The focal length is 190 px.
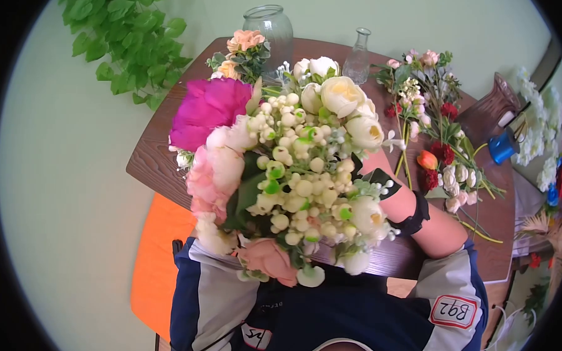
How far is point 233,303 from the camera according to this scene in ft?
0.722

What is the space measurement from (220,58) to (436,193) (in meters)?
0.491

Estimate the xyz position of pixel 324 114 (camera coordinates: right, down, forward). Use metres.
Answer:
(0.035, -0.048, 0.144)

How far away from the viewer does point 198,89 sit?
0.160 m

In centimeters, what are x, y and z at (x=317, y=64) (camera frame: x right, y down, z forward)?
(3.1, -9.7, 14.4)

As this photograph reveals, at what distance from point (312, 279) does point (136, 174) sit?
51.7cm

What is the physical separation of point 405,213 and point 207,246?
0.783ft

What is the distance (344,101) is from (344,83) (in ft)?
0.072

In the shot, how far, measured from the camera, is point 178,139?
0.581 feet

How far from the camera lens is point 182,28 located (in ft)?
1.434

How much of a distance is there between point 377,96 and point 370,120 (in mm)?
383

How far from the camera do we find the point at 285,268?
0.133 meters

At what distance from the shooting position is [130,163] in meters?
0.434

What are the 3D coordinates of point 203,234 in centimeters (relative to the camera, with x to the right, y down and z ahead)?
(-6.4, 4.9, 14.3)

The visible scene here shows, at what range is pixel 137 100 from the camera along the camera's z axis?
18.41 inches

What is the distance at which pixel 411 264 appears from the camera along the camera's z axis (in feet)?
0.889

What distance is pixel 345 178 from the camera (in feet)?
0.412
